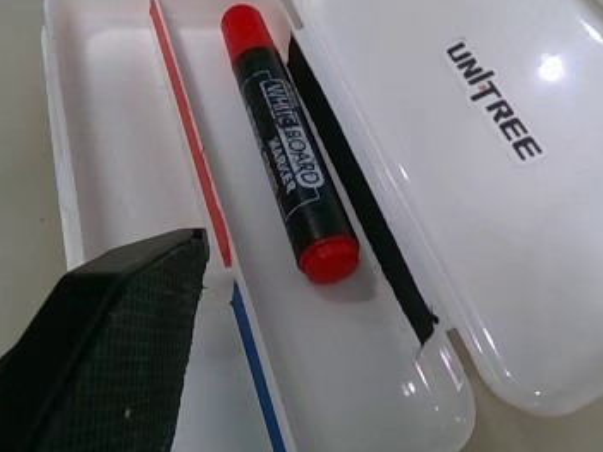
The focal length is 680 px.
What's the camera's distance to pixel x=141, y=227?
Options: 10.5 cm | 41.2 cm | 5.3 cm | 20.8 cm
20.8 cm
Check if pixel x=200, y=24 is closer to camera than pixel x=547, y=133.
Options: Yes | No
No
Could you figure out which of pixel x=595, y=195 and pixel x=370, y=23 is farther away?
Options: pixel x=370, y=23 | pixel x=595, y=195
pixel x=370, y=23
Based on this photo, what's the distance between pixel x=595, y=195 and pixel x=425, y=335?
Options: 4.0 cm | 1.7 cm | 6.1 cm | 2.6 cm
6.1 cm
